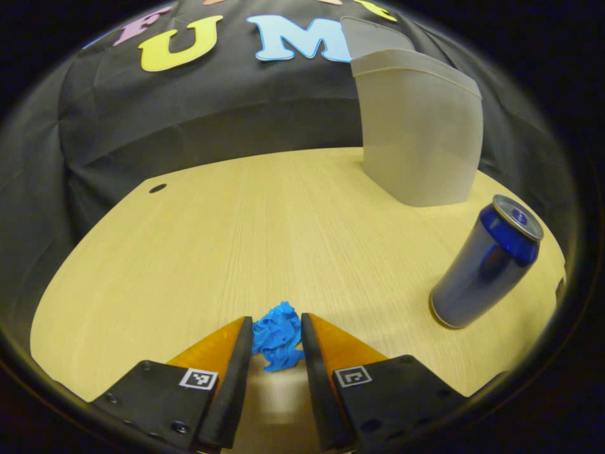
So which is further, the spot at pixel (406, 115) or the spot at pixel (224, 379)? The spot at pixel (406, 115).
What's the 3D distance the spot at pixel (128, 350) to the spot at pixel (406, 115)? Roughly 48.2 cm.
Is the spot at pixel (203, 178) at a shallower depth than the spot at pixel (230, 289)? No.
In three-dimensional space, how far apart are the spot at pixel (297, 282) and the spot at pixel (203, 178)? Roughly 43.0 cm.
